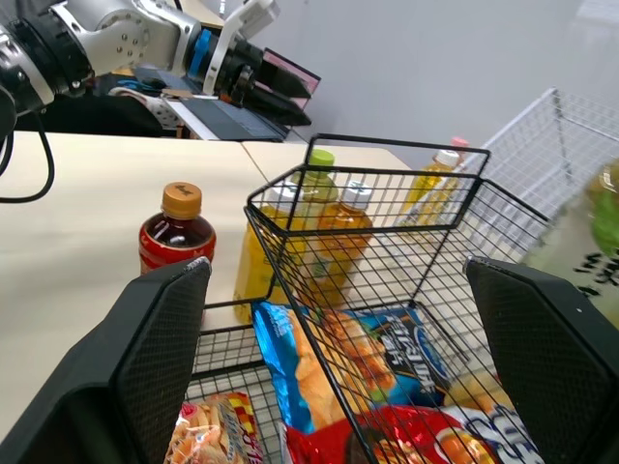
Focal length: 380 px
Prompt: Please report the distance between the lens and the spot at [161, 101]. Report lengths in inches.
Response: 46 inches

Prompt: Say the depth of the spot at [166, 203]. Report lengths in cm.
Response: 30 centimetres

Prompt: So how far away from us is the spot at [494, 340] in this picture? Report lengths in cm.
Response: 9 centimetres

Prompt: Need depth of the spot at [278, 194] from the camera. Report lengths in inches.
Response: 13 inches

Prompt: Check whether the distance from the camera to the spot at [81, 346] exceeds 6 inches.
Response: no

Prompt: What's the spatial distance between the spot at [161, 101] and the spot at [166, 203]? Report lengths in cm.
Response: 102 centimetres

